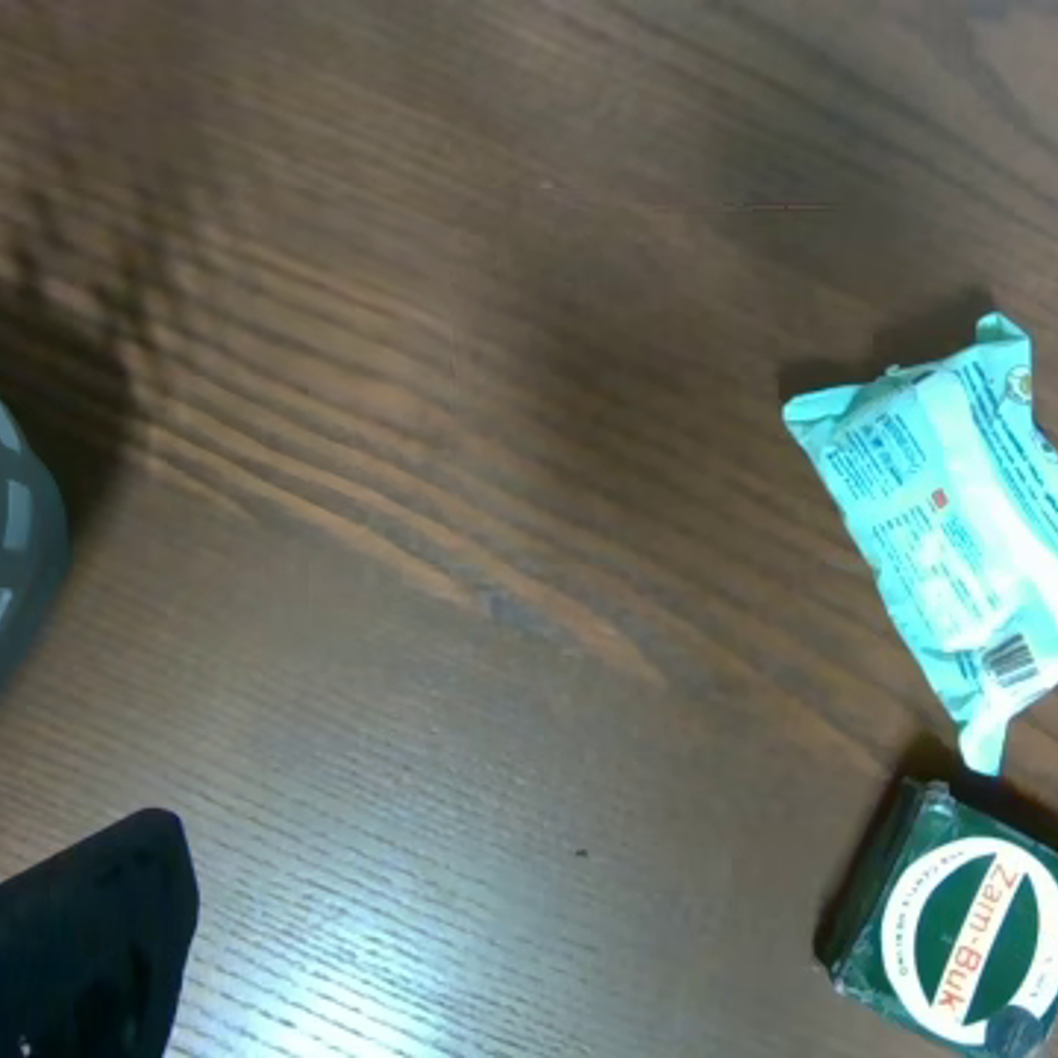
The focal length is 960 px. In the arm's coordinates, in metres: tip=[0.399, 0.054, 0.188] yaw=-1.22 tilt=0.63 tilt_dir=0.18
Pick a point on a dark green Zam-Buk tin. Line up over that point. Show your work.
Dark green Zam-Buk tin: at (974, 912)
Spot straight below the gripper: (562, 747)
Offset right in the picture ≈ 0.116 m
Offset up in the picture ≈ -0.044 m
Picture right, in the arm's axes = (cos(yaw), sin(yaw)) = (cos(-1.22), sin(-1.22)) = (0.344, -0.939)
Picture up, in the arm's axes = (-sin(yaw), cos(yaw)) = (0.939, 0.344)
Move = offset right × picture right + offset up × picture up = 0.116 × (0.344, -0.939) + (-0.044) × (0.939, 0.344) = (-0.001, -0.124) m
Goal = tip + move = (0.399, 0.054) + (-0.001, -0.124) = (0.398, -0.070) m
Length of the move = √((-0.001)² + (-0.124)²) = 0.124 m
Lined up to begin with (within 0.02 m)? 0.124 ≥ 0.02, so no
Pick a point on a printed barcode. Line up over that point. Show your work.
Printed barcode: at (1006, 659)
Spot straight below the gripper: (562, 747)
Offset right in the picture ≈ 0.125 m
Offset up in the picture ≈ 0.027 m
Picture right, in the arm's axes = (cos(yaw), sin(yaw)) = (cos(-1.22), sin(-1.22)) = (0.344, -0.939)
Picture up, in the arm's axes = (-sin(yaw), cos(yaw)) = (0.939, 0.344)
Move = offset right × picture right + offset up × picture up = 0.125 × (0.344, -0.939) + 0.027 × (0.939, 0.344) = (0.068, -0.108) m
Goal = tip + move = (0.399, 0.054) + (0.068, -0.108) = (0.467, -0.054) m
Length of the move = √(0.068² + (-0.108)²) = 0.128 m
Lined up to begin with (within 0.02 m)? 0.128 ≥ 0.02, so no
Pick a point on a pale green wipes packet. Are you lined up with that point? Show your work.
Pale green wipes packet: at (1021, 598)
Spot straight below the gripper: (562, 747)
Offset right in the picture ≈ 0.128 m
Offset up in the picture ≈ 0.045 m
Picture right, in the arm's axes = (cos(yaw), sin(yaw)) = (cos(-1.22), sin(-1.22)) = (0.344, -0.939)
Picture up, in the arm's axes = (-sin(yaw), cos(yaw)) = (0.939, 0.344)
Move = offset right × picture right + offset up × picture up = 0.128 × (0.344, -0.939) + 0.045 × (0.939, 0.344) = (0.086, -0.105) m
Goal = tip + move = (0.399, 0.054) + (0.086, -0.105) = (0.485, -0.051) m
Length of the move = √(0.086² + (-0.105)²) = 0.136 m
Lined up (within 0.02 m)? 0.136 ≥ 0.02, so no
